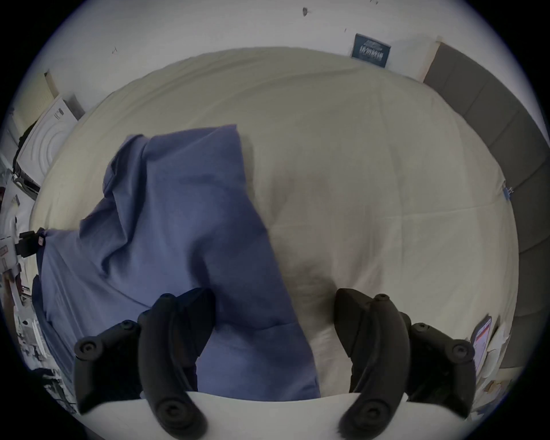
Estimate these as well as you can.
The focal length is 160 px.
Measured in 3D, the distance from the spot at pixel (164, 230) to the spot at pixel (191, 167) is 2.2 in.
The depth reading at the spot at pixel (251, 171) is 4.9 in.
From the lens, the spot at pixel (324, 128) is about 5.7 in away.
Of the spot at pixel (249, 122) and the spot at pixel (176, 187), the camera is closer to the spot at pixel (176, 187).
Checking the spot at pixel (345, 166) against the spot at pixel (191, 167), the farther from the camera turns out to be the spot at pixel (345, 166).
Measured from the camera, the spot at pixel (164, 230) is 4.4 in away.
